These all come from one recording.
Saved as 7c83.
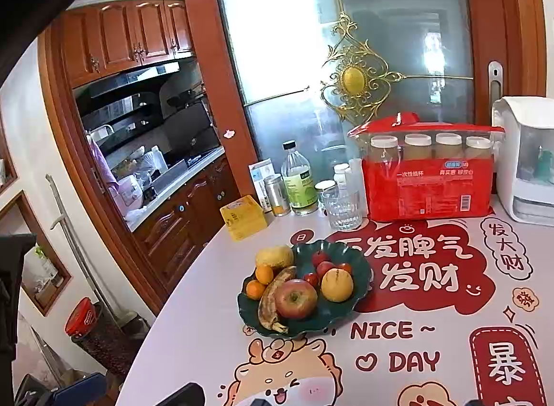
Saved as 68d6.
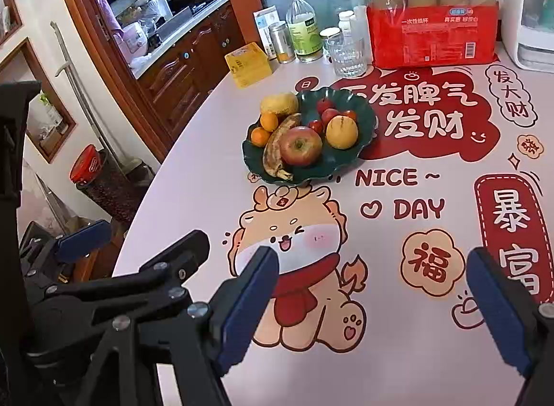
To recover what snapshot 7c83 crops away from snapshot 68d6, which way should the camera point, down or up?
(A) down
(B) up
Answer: (A)
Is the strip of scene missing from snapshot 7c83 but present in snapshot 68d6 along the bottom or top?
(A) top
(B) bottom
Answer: (B)
